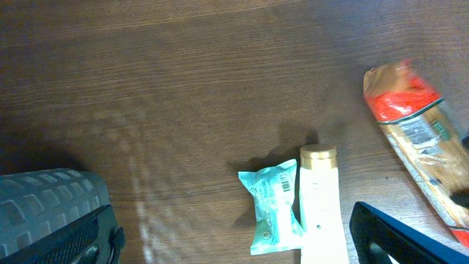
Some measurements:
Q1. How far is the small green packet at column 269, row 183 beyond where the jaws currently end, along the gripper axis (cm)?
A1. 19.1 centimetres

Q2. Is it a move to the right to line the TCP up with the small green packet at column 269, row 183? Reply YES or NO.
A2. YES

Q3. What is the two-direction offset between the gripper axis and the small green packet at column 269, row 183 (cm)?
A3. right by 4.6 centimetres and down by 13.4 centimetres

